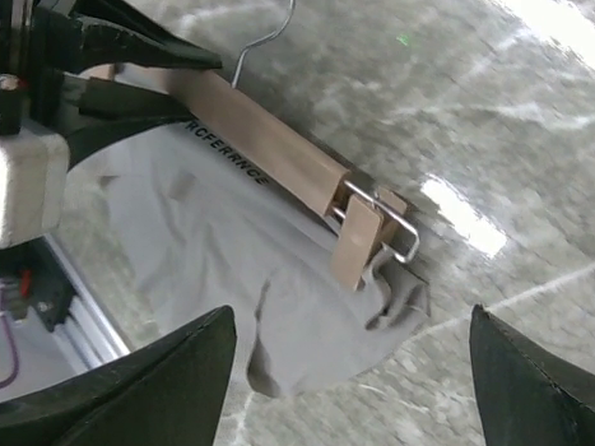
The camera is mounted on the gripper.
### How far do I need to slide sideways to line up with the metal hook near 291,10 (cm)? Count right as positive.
-4.1

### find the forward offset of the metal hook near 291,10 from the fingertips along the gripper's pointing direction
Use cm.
21.4

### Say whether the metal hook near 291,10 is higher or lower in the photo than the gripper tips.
higher

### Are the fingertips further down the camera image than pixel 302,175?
yes

